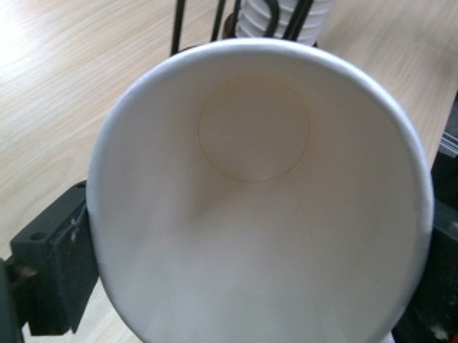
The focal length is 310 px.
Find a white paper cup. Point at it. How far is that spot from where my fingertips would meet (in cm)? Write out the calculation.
Where the fingertips would meet: at (234, 192), depth: about 11.4 cm
White paper cup: at (261, 196), depth: about 14.0 cm
Forward = object depth - fingertip depth = 14.0 - 11.4 = 2.6 cm
Right of the fingertips: about 1.4 cm
Down from the fingertips: about 0.4 cm
Straight-line distance = sqrt(forward^2 + right^2 + down^2) = sqrt(2.6^2 + 1.4^2 + 0.4^2) = 3.0 cm
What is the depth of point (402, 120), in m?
0.065
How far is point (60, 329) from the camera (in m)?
0.069
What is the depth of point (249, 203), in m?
0.136
